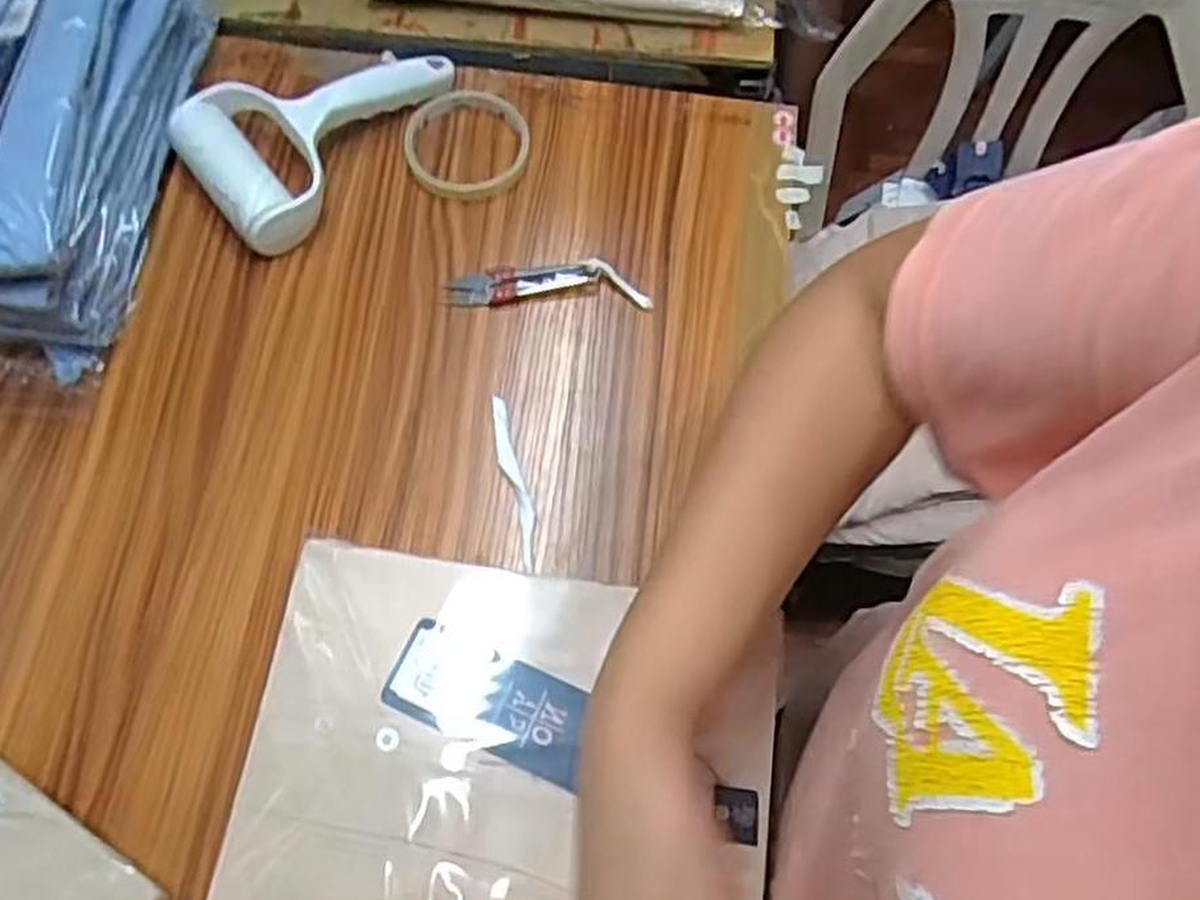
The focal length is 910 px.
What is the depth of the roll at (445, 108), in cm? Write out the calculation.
Opposite edges: (402, 143), (532, 143)
Actual size: about 9.0 cm
Apparent size = 532 - 402 = 130 px
Distance from the camera = focal length * actual size / apparent size = 910 * 9.0 / 130 = 63.0 cm
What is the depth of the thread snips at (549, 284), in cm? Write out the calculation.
Opposite edges: (448, 296), (652, 300)
Actual size: about 13.4 cm
Apparent size = sqrt((652 - 448)^2 + (300 - 296)^2) = 204 px
Distance from the camera = focal length * actual size / apparent size = 910 * 13.4 / 204 = 59.8 cm
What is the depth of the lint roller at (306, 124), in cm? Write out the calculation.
Opposite edges: (249, 249), (443, 57)
Actual size: about 18.6 cm
Apparent size = sqrt((443 - 249)^2 + (249 - 57)^2) = 273 px
Distance from the camera = focal length * actual size / apparent size = 910 * 18.6 / 273 = 62.0 cm
